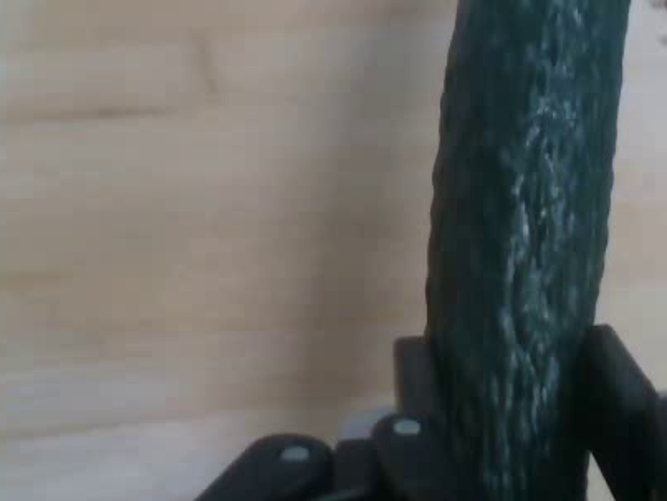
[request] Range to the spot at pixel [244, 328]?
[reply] approximately 0.288 metres
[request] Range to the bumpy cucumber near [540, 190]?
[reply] approximately 0.175 metres
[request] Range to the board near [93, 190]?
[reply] approximately 0.294 metres
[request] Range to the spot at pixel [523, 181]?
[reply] approximately 0.175 metres
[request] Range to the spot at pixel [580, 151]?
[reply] approximately 0.178 metres
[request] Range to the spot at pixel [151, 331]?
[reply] approximately 0.285 metres
